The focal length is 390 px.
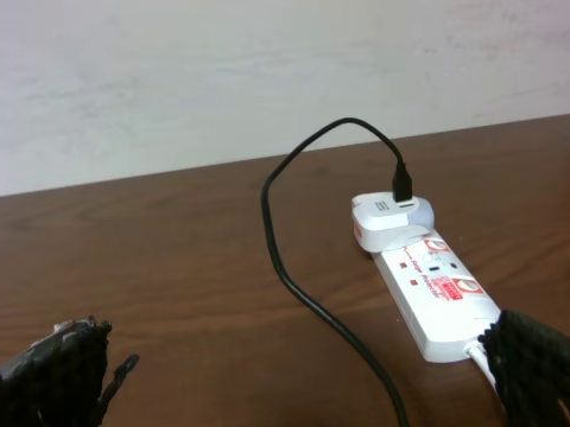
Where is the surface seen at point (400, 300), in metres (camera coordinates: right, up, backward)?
(0.093, -0.070, -0.307)

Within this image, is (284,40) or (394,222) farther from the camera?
(284,40)

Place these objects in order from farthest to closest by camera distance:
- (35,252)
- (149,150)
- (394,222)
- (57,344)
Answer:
(149,150) → (35,252) → (394,222) → (57,344)

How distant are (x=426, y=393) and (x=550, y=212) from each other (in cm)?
27.6

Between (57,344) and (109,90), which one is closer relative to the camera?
(57,344)

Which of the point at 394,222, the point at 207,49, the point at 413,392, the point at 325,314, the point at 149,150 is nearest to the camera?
the point at 413,392

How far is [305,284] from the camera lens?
35.3 cm

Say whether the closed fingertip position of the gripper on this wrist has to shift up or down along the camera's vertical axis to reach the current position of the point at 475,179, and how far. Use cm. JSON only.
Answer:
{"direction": "up", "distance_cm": 7.7}

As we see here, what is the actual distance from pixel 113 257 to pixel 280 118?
1.039 feet

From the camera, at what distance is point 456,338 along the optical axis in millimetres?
259

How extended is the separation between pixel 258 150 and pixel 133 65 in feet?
0.703

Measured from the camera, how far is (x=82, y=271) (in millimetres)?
413

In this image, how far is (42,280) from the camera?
0.408 meters

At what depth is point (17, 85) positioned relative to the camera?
20.91 inches

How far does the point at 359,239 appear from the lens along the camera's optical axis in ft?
1.179

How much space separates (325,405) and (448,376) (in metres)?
0.084

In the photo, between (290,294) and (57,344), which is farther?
(290,294)

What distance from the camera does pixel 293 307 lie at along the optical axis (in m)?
0.330

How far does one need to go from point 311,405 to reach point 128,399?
0.130 meters

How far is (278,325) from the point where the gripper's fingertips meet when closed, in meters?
0.228

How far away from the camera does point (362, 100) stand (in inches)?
23.40

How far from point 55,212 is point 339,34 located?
472 millimetres

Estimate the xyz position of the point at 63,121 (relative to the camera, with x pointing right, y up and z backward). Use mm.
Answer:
(-322, 134, -561)

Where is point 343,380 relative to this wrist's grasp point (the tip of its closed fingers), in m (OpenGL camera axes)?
(0.040, -0.080, -0.170)

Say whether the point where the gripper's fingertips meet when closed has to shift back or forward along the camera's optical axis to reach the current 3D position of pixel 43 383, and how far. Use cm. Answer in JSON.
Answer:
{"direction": "back", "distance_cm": 2.1}

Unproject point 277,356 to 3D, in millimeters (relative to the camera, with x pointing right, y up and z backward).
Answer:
(-6, -107, -289)

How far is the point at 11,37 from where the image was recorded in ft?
1.645
